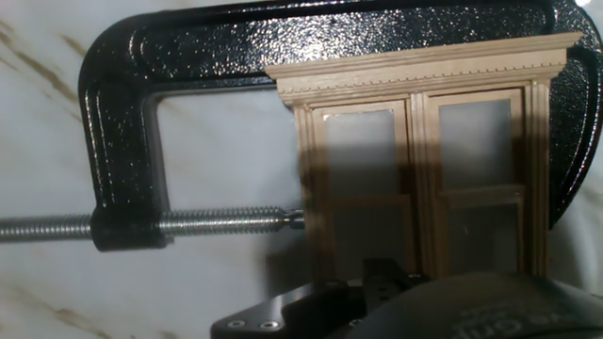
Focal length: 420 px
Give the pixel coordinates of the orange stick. I can't spot any orange stick.
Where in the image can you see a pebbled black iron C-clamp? (123, 141)
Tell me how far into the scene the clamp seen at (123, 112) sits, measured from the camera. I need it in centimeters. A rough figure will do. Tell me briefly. About 25 cm from the camera.
